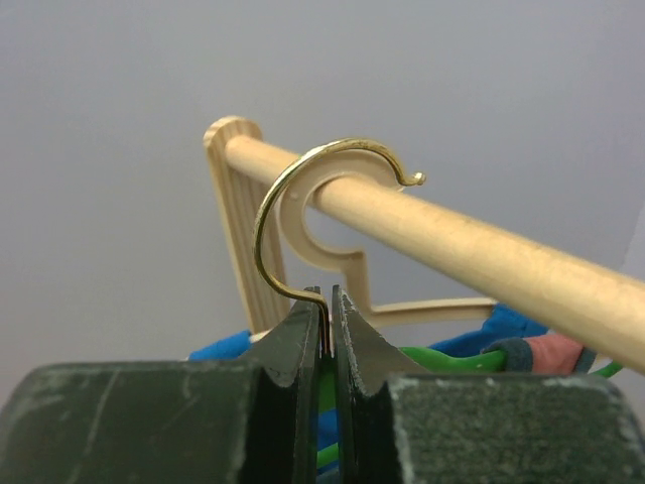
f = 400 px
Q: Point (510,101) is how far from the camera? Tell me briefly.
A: I'd say 402 mm.
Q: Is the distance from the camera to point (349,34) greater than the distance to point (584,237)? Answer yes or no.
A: no
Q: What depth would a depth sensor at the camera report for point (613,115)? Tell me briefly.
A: Approximately 404 mm.
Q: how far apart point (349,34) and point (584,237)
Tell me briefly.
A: 375 mm or so.
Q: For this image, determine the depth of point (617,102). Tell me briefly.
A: Roughly 397 mm from the viewpoint.
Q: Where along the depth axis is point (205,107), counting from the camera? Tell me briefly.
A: Somewhere near 402 mm.
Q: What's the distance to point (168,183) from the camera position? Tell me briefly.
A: 443 mm, roughly.
